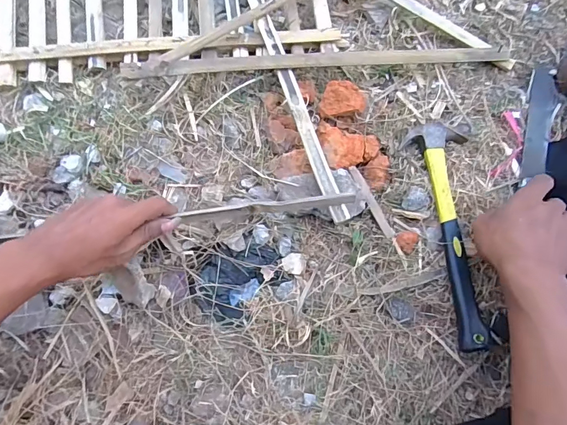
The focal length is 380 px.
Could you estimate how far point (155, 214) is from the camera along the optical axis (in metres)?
0.387

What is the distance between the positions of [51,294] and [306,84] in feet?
1.313

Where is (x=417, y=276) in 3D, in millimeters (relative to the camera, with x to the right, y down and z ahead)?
(152, 74, 434)

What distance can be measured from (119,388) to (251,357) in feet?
0.501

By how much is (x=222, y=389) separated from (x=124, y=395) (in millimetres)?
110

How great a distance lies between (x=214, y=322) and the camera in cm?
42.1

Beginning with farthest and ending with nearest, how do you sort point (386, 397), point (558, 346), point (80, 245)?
point (386, 397) → point (80, 245) → point (558, 346)

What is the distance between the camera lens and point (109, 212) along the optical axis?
14.36 inches

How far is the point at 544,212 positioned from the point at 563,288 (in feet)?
0.273

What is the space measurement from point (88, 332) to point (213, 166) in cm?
23.9

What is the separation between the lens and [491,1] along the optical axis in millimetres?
549

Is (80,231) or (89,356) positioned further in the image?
(89,356)

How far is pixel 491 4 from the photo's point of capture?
549mm

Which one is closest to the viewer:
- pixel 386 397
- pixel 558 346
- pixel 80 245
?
pixel 558 346

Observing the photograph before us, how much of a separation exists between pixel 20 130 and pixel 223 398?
397 mm

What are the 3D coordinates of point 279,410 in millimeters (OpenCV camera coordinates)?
(-4, 212, 407)

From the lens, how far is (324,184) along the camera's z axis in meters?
0.428

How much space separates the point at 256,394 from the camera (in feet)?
1.370

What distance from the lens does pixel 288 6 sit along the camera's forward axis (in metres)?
0.511

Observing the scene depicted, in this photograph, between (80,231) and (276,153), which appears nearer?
(80,231)

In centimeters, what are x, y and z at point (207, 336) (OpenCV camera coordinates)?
(-8.6, 14.0, 43.0)

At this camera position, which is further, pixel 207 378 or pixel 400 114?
pixel 400 114

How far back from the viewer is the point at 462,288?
1.353 feet
